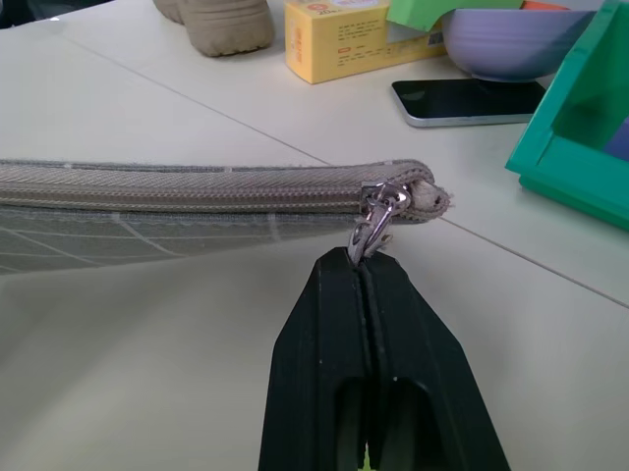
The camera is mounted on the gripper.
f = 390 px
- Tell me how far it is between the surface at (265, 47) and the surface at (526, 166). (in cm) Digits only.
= 33.3
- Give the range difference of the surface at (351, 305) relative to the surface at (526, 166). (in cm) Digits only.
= -16.4
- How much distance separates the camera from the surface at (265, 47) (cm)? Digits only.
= 44.8
